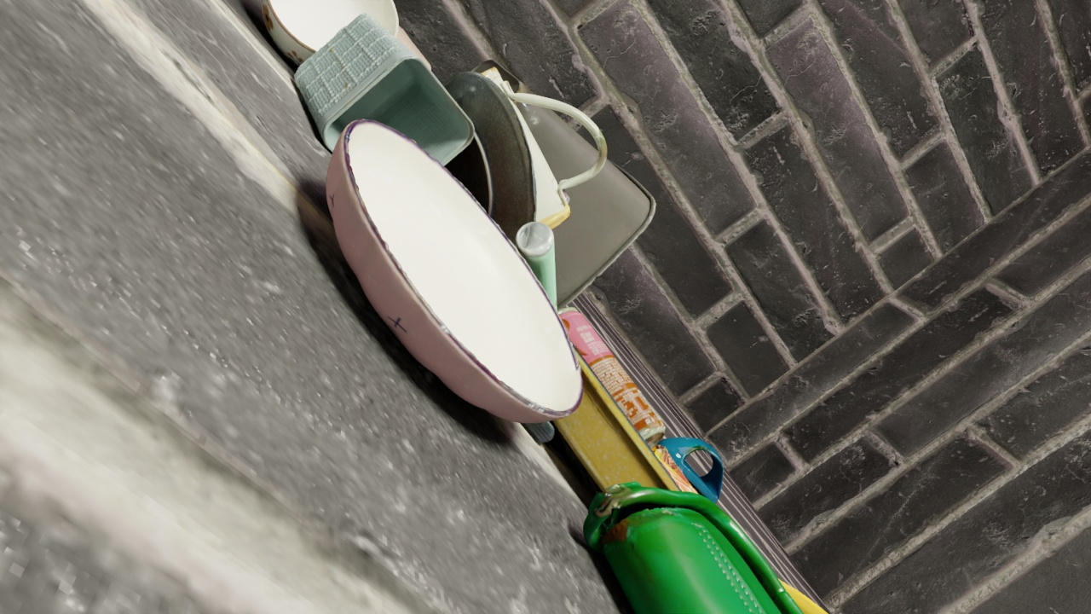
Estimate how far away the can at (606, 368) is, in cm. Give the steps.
Opposite edges: (563, 308), (660, 441)
True span ≈ 15.2 cm
Span in pixels = sqrt((660 - 563)^2 + (441 - 308)^2) = 165 px
Focal length ≈ 780 px
Depth = focal length * true span / span in pixels = 780 * 15.2 / 165 = 71.9 cm
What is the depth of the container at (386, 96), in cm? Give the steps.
Opposite edges: (334, 34), (447, 163)
True span ≈ 13.1 cm
Span in pixels = sqrt((447 - 334)^2 + (163 - 34)^2) = 171 px
Depth = focal length * true span / span in pixels = 780 * 13.1 / 171 = 59.8 cm
